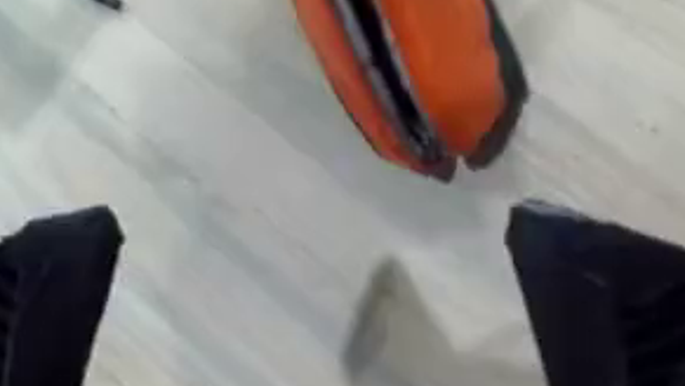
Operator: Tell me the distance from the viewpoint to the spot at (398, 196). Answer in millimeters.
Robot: 423
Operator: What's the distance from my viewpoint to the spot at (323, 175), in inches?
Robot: 17.1
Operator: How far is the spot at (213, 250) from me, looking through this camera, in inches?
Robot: 17.5
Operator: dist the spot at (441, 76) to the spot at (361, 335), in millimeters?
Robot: 145
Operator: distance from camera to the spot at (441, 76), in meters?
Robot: 0.341
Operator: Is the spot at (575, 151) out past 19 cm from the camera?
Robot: yes
